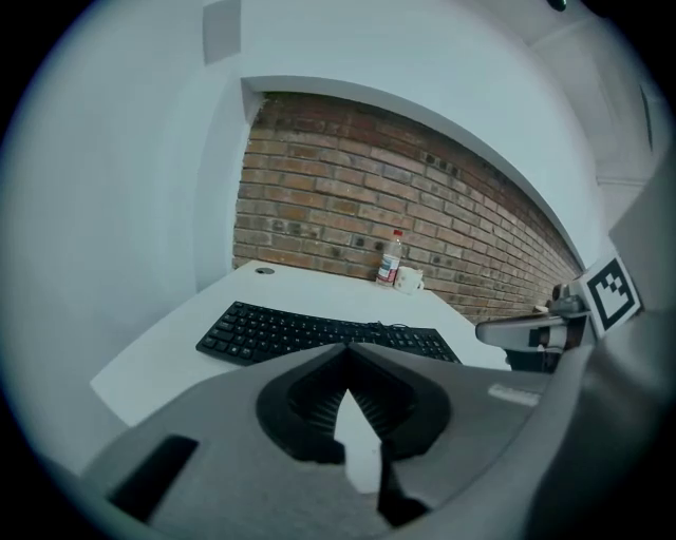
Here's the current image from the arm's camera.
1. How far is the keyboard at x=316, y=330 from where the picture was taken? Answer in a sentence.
The depth is 260 millimetres.
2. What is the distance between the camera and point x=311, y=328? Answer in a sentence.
I'd say 261 millimetres.
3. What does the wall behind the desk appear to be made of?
The wall behind the desk appears to be made of brick.
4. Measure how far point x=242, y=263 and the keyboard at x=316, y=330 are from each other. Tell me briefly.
Just about 510 millimetres.
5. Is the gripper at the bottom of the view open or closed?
The gripper appears to be closed, with the tips of its fingers meeting.
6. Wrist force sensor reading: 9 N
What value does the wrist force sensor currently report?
The wrist force sensor reports 9 N.
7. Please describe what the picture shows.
The picture shows a wide-angle view past a gripper towards a white desk that holds a black keyboard, a bottle with a red cap and a white mug, with a brick surface behind them.
